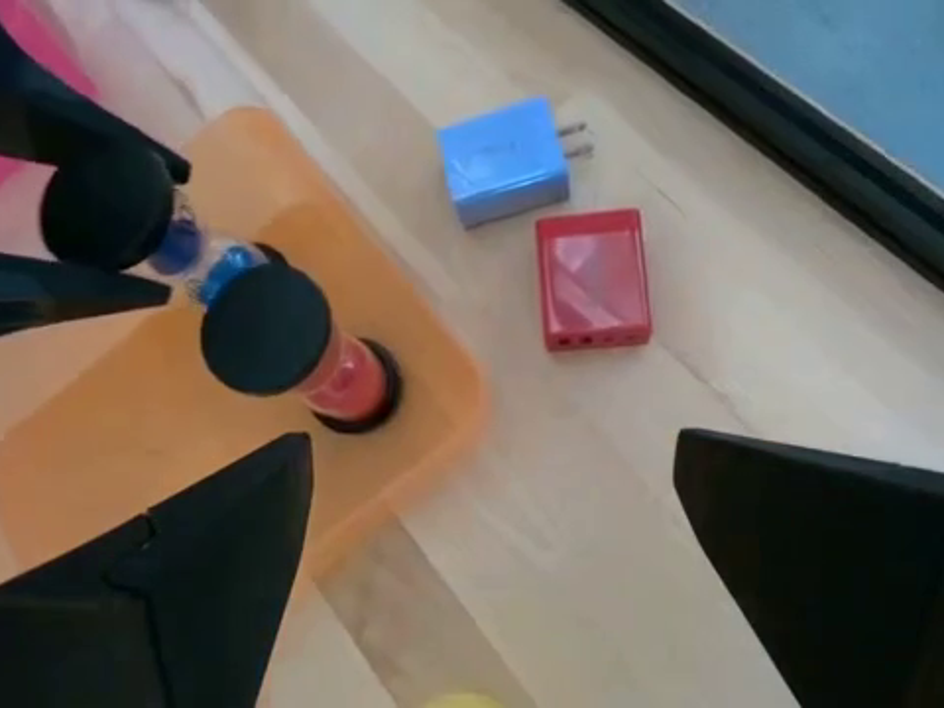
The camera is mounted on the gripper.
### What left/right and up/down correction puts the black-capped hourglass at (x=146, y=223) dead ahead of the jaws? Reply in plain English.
10.3 cm to the left and 2.3 cm up, then it's aligned.

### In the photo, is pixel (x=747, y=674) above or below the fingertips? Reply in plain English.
In the photo, pixel (x=747, y=674) is below the fingertips.

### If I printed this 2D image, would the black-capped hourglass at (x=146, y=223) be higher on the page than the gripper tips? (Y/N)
Y.

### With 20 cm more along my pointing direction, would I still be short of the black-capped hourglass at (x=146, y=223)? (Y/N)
N

